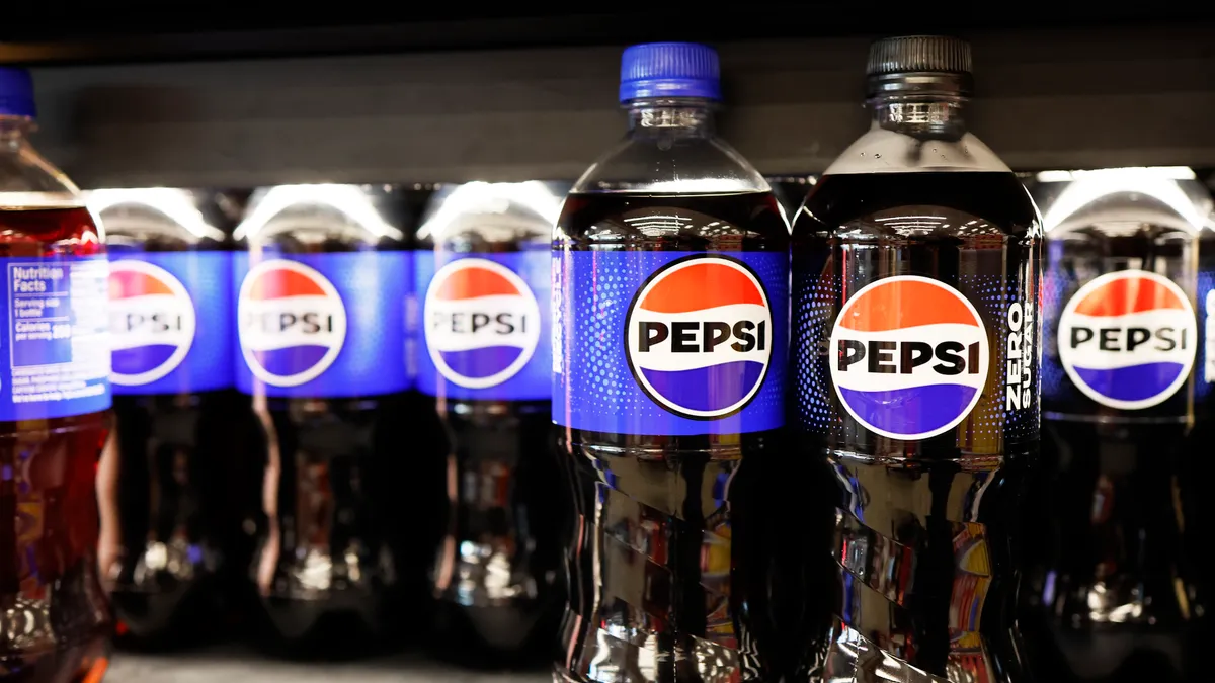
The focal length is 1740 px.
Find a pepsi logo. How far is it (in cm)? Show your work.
Pixel: (700, 337)
Edge pixels: (693, 418), (707, 255)
Size in pixels = √((707 − 693)² + (418 − 255)²) = 164 px
Physical size ≈ 4.8 cm
Depth = focal length × physical size / size in pixels = 1740 × 4.8 / 164 = 50.9 cm
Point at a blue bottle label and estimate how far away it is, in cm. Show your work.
Pixel: (669, 340)
Edge pixels: (553, 343), (786, 340)
Size in pixels = √((786 − 553)² + (343 − 340)²) = 233 px
Physical size ≈ 6.9 cm
Depth = focal length × physical size / size in pixels = 1740 × 6.9 / 233 = 51.5 cm
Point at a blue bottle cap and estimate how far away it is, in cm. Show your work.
Pixel: (669, 72)
Edge pixels: (620, 72), (719, 71)
Size in pixels = √((719 − 620)² + (72 − 71)²) = 99 px
Physical size ≈ 3.1 cm
Depth = focal length × physical size / size in pixels = 1740 × 3.1 / 99 = 54.5 cm
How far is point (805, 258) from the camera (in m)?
0.52
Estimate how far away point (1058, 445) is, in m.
0.55
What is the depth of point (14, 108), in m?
0.58
